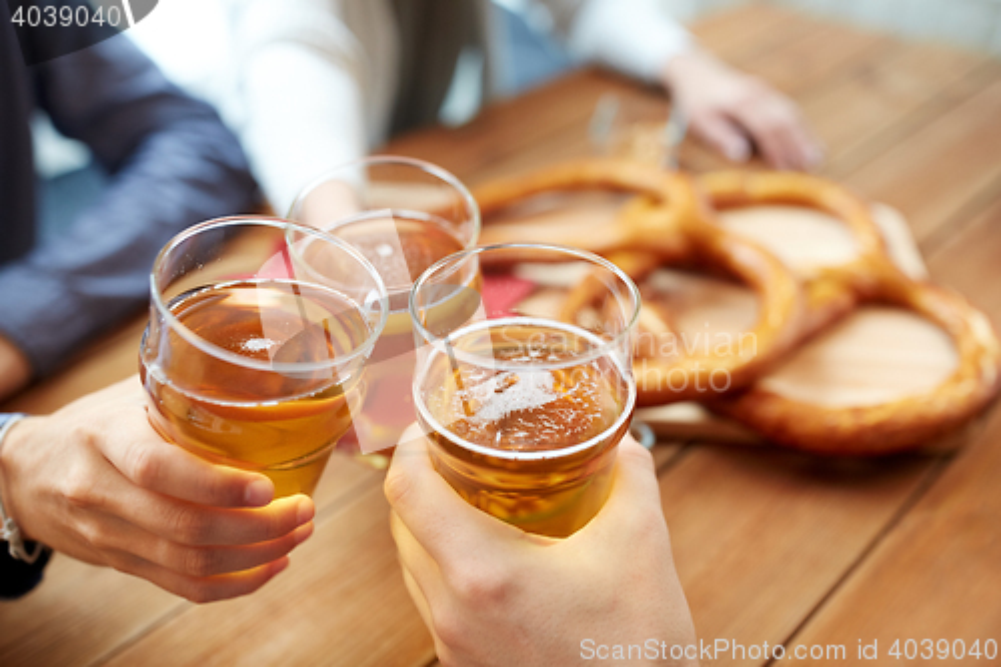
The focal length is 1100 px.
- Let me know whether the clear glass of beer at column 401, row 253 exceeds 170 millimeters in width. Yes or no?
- No.
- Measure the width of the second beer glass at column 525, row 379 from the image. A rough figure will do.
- The width across the second beer glass at column 525, row 379 works out to 98 millimeters.
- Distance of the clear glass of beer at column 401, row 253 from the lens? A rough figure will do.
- In this image, the depth of the clear glass of beer at column 401, row 253 is roughly 455 millimeters.
